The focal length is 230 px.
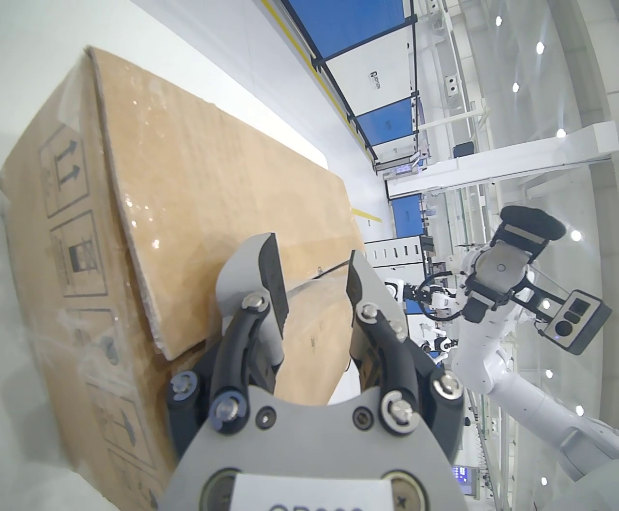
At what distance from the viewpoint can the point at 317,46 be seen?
2.346 m

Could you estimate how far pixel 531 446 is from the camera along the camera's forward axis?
517.3 centimetres

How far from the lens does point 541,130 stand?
4892 mm

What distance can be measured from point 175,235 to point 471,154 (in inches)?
302.75

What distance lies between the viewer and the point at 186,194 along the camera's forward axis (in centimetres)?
10.5

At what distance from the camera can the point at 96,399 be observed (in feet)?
0.335

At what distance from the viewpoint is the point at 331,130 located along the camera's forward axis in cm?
296.8

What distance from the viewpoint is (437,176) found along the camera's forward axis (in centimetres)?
618.2

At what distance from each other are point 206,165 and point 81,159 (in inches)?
1.94

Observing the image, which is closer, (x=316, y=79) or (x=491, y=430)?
(x=316, y=79)

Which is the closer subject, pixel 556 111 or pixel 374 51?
pixel 374 51

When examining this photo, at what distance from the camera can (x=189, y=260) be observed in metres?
0.101

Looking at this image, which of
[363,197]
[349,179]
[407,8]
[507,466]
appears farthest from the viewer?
[507,466]

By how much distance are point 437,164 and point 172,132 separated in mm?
7313

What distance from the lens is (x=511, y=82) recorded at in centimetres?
512.0

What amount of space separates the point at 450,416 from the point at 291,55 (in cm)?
279.9

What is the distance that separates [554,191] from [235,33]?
285.85 inches

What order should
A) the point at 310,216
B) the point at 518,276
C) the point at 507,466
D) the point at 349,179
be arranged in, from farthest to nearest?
the point at 507,466 > the point at 349,179 > the point at 518,276 > the point at 310,216

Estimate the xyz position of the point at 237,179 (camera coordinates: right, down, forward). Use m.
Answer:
(-0.046, -0.045, 0.135)

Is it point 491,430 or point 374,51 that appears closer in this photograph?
point 374,51

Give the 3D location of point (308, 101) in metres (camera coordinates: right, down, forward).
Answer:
(-0.080, -1.587, 2.341)

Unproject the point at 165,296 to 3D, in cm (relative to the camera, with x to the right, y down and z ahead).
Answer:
(-5.9, 1.6, 8.9)

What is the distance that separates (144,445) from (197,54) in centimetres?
45.4
